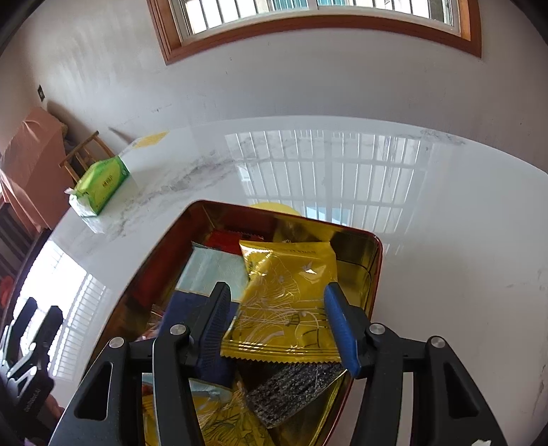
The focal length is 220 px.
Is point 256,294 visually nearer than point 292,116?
Yes

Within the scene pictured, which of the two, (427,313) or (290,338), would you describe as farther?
(427,313)

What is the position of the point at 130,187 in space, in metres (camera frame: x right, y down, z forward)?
(-0.289, -0.074, 0.370)

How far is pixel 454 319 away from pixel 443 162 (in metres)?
0.249

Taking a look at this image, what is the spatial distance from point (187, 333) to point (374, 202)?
22.6cm

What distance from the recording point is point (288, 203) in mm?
252

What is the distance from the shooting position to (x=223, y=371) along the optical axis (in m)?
0.101

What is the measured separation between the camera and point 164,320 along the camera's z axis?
0.122 metres

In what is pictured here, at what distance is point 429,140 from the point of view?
30.5 centimetres

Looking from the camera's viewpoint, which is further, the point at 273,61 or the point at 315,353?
the point at 273,61

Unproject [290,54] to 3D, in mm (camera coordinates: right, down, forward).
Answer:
(66, -717, 723)

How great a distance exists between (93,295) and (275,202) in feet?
0.914

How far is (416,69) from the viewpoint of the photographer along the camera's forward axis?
59.6cm

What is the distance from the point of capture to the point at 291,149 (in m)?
0.334

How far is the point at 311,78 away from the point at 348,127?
0.621 metres

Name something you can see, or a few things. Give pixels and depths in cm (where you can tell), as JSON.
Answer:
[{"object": "blue packet", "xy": [183, 308], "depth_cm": 13.0}, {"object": "red-and-gold tin", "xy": [373, 259]}, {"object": "yellow packet", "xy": [288, 302], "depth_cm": 12.3}]

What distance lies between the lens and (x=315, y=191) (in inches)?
10.14

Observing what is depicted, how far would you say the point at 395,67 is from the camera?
63.0cm
